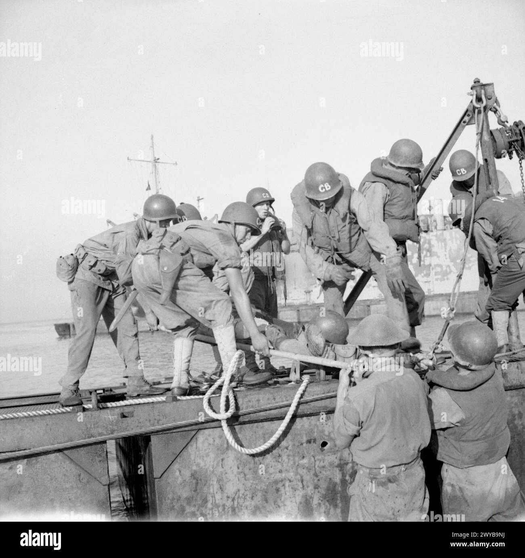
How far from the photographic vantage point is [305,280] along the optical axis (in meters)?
34.5

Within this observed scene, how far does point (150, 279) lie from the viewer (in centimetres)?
536

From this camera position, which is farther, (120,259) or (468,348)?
(120,259)

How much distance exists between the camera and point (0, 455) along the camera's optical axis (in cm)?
462

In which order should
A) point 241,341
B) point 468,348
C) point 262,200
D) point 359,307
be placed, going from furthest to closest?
point 359,307
point 262,200
point 241,341
point 468,348

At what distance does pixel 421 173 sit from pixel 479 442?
11.9 ft

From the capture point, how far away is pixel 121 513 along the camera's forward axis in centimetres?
496

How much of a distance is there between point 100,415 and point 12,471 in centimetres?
83

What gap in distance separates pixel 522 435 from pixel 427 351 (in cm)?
116

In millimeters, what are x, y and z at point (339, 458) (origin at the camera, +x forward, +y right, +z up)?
(5074, 675, -1566)

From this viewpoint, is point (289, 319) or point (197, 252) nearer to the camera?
point (197, 252)

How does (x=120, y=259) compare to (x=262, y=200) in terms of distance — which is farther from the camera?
(x=262, y=200)

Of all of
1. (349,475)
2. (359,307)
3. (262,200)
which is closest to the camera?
(349,475)

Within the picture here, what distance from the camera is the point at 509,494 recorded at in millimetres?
4445

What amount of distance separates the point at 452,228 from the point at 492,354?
29.6 metres

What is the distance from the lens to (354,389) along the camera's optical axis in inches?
150

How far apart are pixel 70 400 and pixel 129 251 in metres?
1.61

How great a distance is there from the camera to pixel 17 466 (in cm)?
474

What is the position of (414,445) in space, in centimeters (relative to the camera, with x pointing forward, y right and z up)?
(385, 100, -110)

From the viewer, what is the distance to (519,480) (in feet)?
17.6

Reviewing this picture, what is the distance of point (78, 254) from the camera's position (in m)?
6.39
